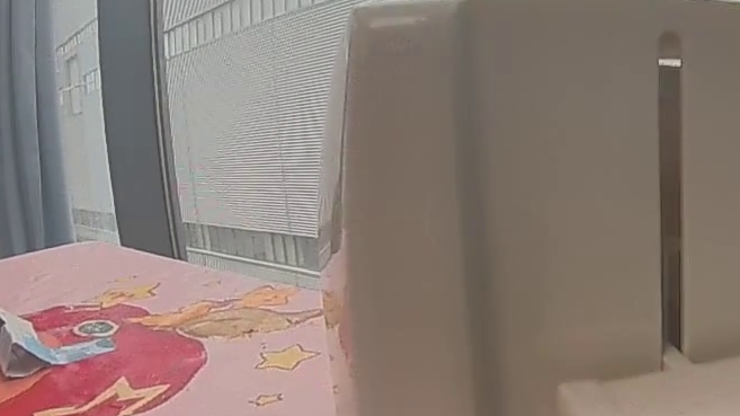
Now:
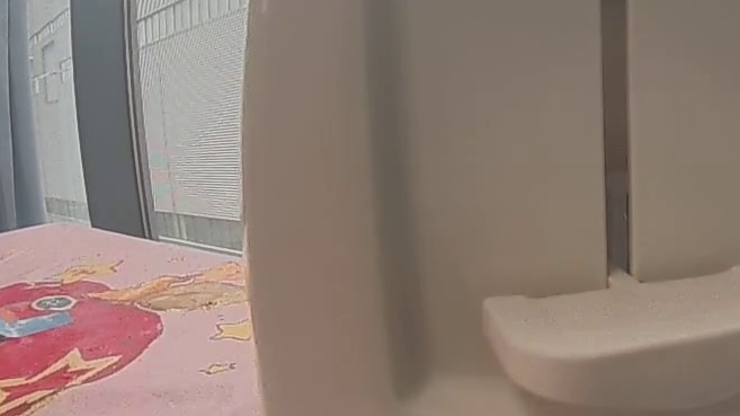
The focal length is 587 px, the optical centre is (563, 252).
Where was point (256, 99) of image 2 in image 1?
[349, 219]
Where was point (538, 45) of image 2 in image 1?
[603, 161]
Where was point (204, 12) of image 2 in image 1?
[229, 27]
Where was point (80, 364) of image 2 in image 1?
[129, 393]
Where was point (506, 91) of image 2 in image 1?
[575, 205]
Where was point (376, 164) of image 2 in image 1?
[462, 276]
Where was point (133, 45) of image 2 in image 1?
[158, 58]
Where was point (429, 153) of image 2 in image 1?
[508, 265]
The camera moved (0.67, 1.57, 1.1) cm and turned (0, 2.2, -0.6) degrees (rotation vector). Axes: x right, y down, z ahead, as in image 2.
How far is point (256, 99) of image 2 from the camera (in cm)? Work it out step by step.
Match in image 1: (349, 219)
Lens distortion: too large to triangulate
Depth: about 7.4 cm
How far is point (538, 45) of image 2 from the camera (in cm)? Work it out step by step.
Match in image 1: (603, 161)
Lens distortion: small
Without the rotation = (603, 161) rotated by (0, -2.2, 0.6) degrees = (581, 161)
Shift in y = 161 - 45 = 116 px
Pixels from centre = 161 - 252 = -91 px
Depth = (focal length * move down - pixels from centre * move ahead) / shift = (587 * 1.57 - (-91) * 1.1) / 116 = (921.59 - (-100.1)) / 116 = 1021.69 / 116 = 8.8 cm
